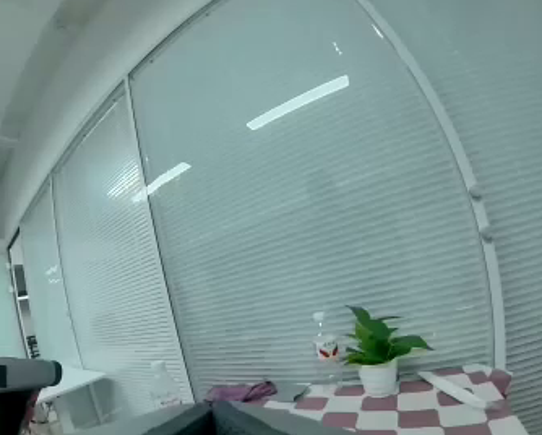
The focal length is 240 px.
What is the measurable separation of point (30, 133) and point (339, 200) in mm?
3093

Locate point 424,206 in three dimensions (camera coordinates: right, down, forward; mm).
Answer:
(433, -45, 678)

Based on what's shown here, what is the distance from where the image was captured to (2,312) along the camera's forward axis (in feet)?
5.695

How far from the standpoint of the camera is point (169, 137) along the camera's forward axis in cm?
106.3

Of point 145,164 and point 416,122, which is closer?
point 416,122

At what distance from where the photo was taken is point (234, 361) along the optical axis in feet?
2.645

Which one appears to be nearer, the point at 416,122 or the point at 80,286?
the point at 416,122

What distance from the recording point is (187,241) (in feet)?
3.122

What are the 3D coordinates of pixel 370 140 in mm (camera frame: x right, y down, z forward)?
(302, -237, 756)

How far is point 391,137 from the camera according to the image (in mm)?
735

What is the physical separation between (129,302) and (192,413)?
1223mm

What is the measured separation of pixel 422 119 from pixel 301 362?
842mm

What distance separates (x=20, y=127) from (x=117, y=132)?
240.9 centimetres

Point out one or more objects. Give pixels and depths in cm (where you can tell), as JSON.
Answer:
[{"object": "white strip", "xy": [464, 391]}, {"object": "purple cloth", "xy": [242, 395], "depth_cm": 61.6}]

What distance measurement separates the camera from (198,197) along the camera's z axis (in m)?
0.957

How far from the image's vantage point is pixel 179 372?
86.7 cm

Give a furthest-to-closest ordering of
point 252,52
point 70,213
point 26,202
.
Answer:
point 26,202 > point 70,213 > point 252,52

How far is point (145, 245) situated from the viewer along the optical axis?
40.51 inches
